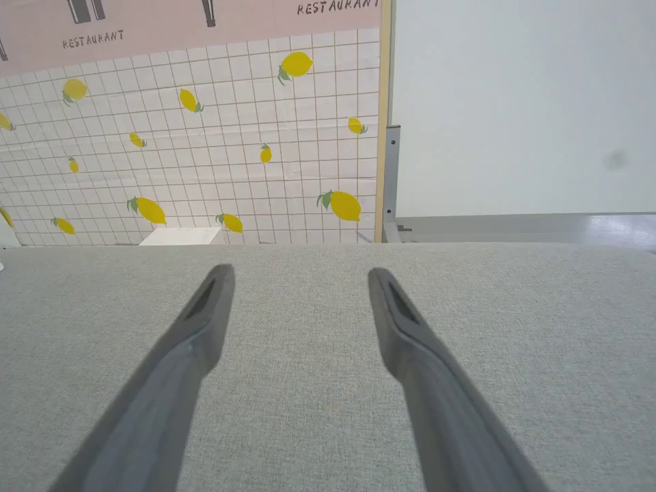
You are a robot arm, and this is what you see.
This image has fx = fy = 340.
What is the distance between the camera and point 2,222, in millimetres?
1038 millimetres
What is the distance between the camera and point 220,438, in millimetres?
213 millimetres
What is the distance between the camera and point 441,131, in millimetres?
993 millimetres
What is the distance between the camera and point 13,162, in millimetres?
917 millimetres
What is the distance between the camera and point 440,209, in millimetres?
1117 millimetres
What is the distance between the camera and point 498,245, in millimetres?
434 millimetres
